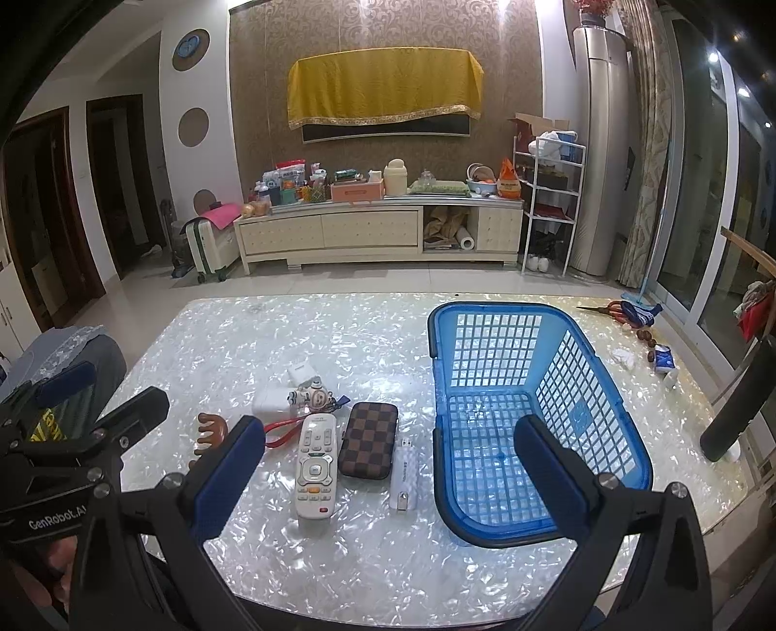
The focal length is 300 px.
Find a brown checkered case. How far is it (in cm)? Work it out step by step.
Location: (369, 440)
Endpoints: (342, 436), (395, 444)
Apparent size = √((395 − 342)² + (444 − 436)²) = 54 px
Physical size ≈ 6.5 cm
Depth = focal length × physical size ÷ apparent size = 300 × 6.5 ÷ 54 = 36.1 cm
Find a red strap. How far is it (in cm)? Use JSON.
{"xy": [279, 433], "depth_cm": 37.5}
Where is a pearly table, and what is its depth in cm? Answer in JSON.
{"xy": [272, 340], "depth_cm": 54.6}
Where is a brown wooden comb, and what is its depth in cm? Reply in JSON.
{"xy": [211, 426], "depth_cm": 36.4}
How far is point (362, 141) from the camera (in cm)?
163.6
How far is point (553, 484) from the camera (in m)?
0.073
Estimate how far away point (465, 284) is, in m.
1.599
